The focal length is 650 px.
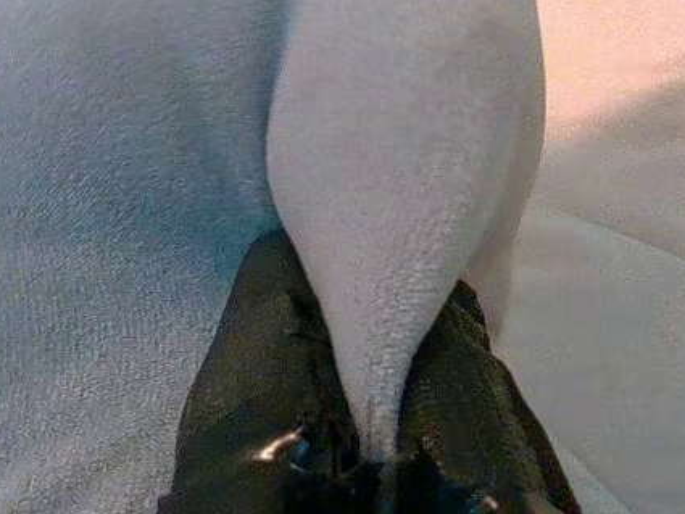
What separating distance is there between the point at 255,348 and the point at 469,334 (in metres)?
0.022

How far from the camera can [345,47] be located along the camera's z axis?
0.078m

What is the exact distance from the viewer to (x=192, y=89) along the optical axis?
8.9 centimetres

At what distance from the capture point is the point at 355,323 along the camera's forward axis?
0.219 feet

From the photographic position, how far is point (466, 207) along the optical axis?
2.68 inches

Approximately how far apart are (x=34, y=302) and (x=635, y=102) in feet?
1.120

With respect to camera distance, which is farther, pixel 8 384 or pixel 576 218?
pixel 576 218

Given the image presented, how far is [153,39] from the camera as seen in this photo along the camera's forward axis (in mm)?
89

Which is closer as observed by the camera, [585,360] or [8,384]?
[8,384]

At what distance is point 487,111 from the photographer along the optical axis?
6.9cm

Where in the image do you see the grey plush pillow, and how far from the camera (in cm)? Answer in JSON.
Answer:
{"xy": [50, 202], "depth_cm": 8.5}

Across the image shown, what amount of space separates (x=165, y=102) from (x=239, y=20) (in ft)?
0.050

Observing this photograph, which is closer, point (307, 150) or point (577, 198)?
point (307, 150)

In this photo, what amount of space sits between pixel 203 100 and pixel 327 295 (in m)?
0.037

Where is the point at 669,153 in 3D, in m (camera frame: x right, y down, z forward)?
(0.150, -0.048, 0.313)

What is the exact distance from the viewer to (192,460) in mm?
61

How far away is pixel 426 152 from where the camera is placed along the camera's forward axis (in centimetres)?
6.8

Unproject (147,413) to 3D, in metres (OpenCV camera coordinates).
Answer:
(-0.026, 0.021, 0.087)
